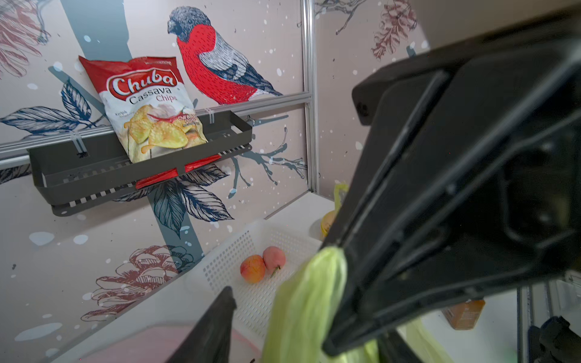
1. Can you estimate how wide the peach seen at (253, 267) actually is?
6.5 cm
